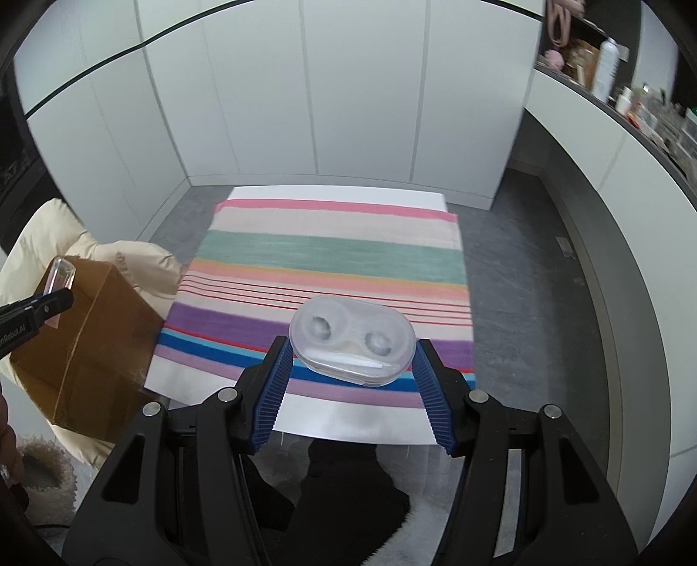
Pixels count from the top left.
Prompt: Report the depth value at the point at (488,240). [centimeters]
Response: 114.1 cm

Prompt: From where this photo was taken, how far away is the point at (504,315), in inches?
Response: 36.1 in

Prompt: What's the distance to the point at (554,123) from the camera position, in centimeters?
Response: 57.8 cm

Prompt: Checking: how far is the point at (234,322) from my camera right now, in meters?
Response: 0.431 m

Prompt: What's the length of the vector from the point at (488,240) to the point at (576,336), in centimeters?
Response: 62.6 cm

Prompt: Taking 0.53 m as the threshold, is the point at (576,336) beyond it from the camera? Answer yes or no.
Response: yes

